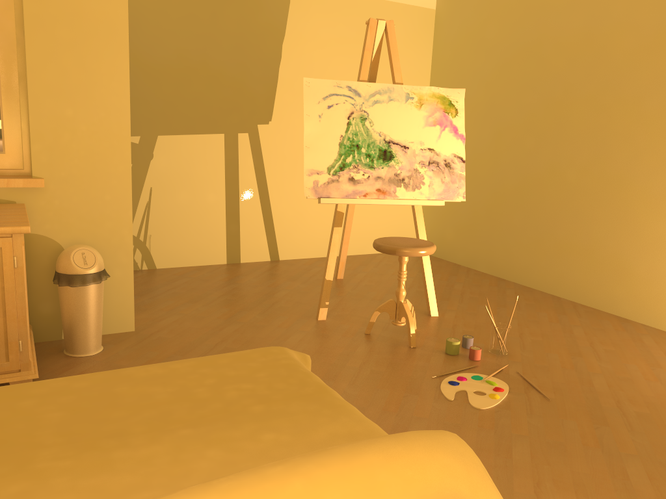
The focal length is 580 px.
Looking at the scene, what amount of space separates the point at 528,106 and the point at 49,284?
358 cm

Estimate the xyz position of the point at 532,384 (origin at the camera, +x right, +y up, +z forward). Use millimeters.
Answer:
(940, -634, 2711)

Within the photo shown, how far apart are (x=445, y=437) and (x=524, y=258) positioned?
3.56 m

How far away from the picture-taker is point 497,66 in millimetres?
4742

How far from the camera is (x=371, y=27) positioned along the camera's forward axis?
11.7 ft

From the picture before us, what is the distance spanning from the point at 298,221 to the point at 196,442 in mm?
3880

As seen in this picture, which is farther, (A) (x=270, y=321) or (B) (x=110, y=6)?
(A) (x=270, y=321)

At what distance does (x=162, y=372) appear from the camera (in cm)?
165

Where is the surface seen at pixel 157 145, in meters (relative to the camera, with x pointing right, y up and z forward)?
(-1.34, 0.79, 4.40)

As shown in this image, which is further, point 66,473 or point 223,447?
point 223,447

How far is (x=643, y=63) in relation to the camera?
3663 millimetres

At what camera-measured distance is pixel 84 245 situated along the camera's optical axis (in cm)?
277

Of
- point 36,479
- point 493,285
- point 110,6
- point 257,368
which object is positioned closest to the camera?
point 36,479

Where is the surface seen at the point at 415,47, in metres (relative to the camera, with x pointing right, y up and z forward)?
(0.76, 1.88, 5.35)

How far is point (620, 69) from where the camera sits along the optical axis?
381 centimetres

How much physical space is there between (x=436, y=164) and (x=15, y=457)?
2.93 meters

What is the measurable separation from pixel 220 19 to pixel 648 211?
3.35m

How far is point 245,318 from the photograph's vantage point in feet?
11.5

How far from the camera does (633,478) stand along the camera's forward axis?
2.00 m

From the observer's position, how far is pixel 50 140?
9.18 ft

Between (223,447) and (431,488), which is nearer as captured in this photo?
(431,488)

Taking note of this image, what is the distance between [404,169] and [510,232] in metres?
1.56

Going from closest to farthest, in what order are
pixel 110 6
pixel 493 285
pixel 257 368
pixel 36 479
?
pixel 36 479 → pixel 257 368 → pixel 110 6 → pixel 493 285
